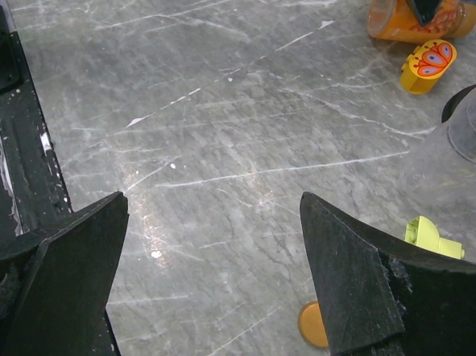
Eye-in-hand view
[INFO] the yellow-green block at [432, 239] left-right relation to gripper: right
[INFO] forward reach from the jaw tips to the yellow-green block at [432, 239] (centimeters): 5
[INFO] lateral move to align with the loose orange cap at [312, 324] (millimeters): right by 90
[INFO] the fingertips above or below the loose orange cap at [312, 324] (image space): above
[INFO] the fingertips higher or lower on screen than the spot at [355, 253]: higher
